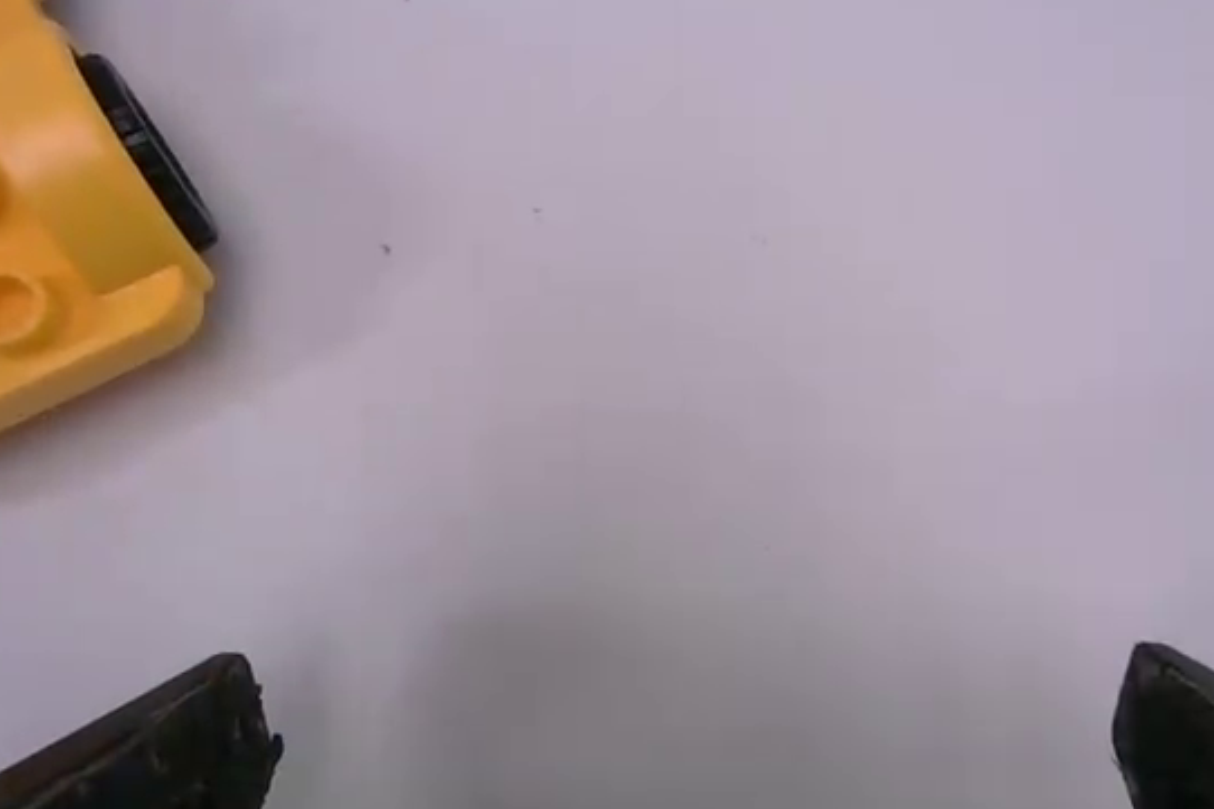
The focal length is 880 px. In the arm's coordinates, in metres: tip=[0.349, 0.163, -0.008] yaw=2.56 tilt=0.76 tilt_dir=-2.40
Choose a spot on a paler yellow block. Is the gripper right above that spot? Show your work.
Paler yellow block: pixel (88, 279)
Where the gripper would land: (646, 685)
Offset right in the image ≈ -0.068 m
Offset up in the image ≈ 0.046 m
Image right, in the arm's axes = (cos(yaw), sin(yaw)) = (cos(2.56), sin(2.56)) = (-0.836, 0.549)
Image up, in the arm's axes = (-sin(yaw), cos(yaw)) = (-0.549, -0.836)
Move = offset right * image right + offset up * image up = -0.068 * (-0.836, 0.549) + 0.046 * (-0.549, -0.836) = (0.032, -0.076) m
New position = tip + move = (0.349, 0.163) + (0.032, -0.076) = (0.381, 0.087) m
Length of the move = sqrt(0.032^2 + (-0.076)^2) = 0.082 m
Lined up (within 0.02 m)? 0.082 >= 0.02, so no
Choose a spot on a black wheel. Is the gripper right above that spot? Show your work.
Black wheel: pixel (137, 133)
Where the gripper would land: (646, 685)
Offset right in the image ≈ -0.064 m
Offset up in the image ≈ 0.063 m
Image right, in the arm's axes = (cos(yaw), sin(yaw)) = (cos(2.56), sin(2.56)) = (-0.836, 0.549)
Image up, in the arm's axes = (-sin(yaw), cos(yaw)) = (-0.549, -0.836)
Move = offset right * image right + offset up * image up = -0.064 * (-0.836, 0.549) + 0.063 * (-0.549, -0.836) = (0.019, -0.088) m
New position = tip + move = (0.349, 0.163) + (0.019, -0.088) = (0.368, 0.075) m
Length of the move = sqrt(0.019^2 + (-0.088)^2) = 0.090 m
Lined up (within 0.02 m)? 0.090 >= 0.02, so no
